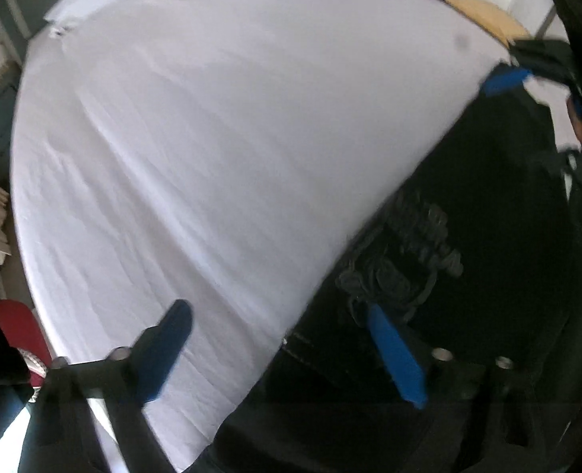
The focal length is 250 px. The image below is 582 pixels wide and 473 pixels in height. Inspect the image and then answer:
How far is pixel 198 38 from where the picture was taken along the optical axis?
227mm

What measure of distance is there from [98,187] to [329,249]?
0.199 metres

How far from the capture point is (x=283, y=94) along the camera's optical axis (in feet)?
0.668

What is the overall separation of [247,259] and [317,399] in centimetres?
10.2

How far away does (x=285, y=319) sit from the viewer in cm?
15.1

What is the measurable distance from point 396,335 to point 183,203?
0.158 metres

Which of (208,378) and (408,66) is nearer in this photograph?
(208,378)

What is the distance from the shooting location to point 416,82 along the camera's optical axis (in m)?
0.225

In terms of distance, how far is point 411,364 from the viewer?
0.231ft

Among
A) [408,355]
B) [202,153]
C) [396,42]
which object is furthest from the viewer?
[396,42]

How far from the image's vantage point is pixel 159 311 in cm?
14.3

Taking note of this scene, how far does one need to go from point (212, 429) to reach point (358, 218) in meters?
0.184

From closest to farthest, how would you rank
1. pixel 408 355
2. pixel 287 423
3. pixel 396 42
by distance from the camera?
pixel 408 355 < pixel 287 423 < pixel 396 42

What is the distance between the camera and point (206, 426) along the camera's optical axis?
0.122 metres

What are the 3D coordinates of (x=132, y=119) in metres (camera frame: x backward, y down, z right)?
(-0.183, -0.115, -0.153)

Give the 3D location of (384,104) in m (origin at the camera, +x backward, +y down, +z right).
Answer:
(-0.211, -0.134, 0.096)

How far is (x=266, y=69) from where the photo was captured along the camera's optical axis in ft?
0.698

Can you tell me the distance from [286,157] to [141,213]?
0.119 m

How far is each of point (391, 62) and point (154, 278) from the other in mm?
343

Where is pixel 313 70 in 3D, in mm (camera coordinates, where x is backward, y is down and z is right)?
(-217, -175, 26)

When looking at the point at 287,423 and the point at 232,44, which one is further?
the point at 232,44

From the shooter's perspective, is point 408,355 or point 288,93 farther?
point 288,93

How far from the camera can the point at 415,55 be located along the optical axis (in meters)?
0.242
